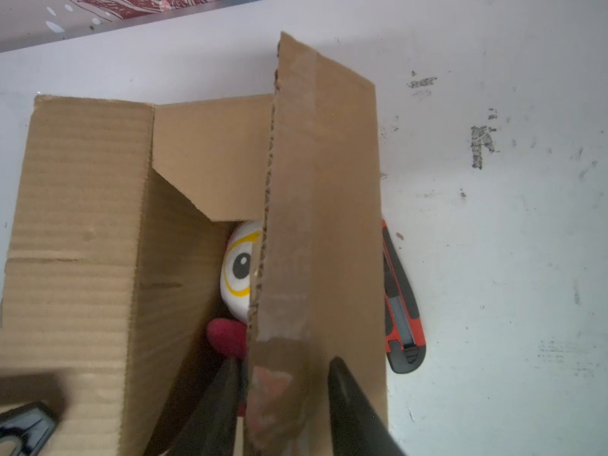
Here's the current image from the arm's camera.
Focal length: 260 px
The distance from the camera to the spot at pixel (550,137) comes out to 28.6 centimetres.
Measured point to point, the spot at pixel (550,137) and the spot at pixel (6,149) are 70.7 centimetres apart.
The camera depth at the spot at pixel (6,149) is 34.8 centimetres.
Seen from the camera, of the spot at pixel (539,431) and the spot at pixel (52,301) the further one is the spot at pixel (539,431).
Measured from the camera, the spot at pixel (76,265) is 12.8 centimetres away.
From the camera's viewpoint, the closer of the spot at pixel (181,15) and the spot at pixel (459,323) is the spot at pixel (459,323).
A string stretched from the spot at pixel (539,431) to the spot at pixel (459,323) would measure 10.5 centimetres.
